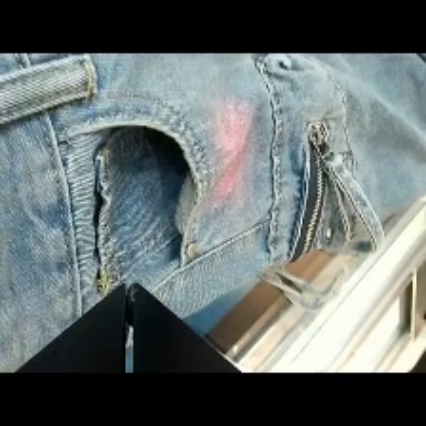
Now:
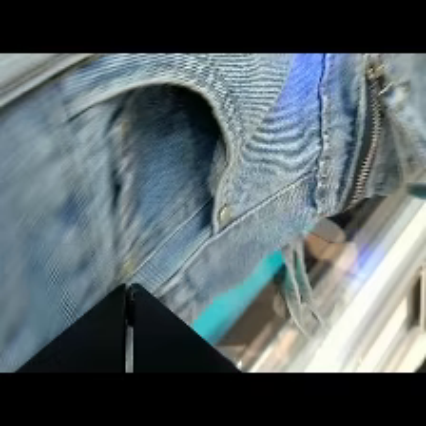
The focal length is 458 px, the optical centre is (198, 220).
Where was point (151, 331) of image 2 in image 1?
on the gripper
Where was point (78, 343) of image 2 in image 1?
on the gripper
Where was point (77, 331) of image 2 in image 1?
on the gripper
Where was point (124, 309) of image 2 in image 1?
on the gripper
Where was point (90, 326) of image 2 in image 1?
on the gripper
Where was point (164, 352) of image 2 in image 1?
on the gripper
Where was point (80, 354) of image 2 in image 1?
on the gripper
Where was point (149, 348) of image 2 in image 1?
on the gripper
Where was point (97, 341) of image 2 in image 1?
on the gripper
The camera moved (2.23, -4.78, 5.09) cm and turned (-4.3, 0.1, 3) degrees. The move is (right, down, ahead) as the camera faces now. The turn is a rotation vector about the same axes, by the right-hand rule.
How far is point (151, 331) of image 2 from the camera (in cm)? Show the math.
Match in image 1: it moves with the camera, so can't triangulate
Depth ~ 12.1 cm
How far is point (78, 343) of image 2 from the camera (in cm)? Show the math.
Match in image 1: it moves with the camera, so can't triangulate
Depth ~ 11.2 cm
